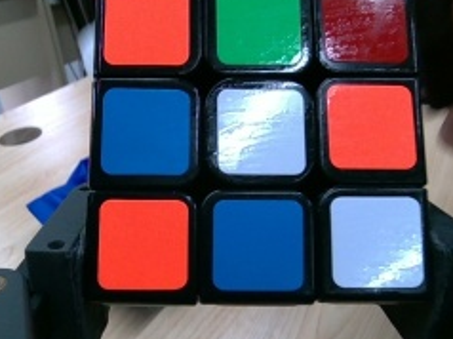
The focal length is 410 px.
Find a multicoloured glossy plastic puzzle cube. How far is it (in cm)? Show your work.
Location: (259, 160)
Endpoints: (92, 141), (421, 141)
Span in the image = 421 - 92 = 329 px
Actual span ≈ 6.3 cm
Depth = focal length * actual span / span in the image = 410 * 6.3 / 329 = 7.9 cm
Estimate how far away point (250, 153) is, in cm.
7.9
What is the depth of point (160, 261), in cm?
7.7
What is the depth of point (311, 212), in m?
0.078
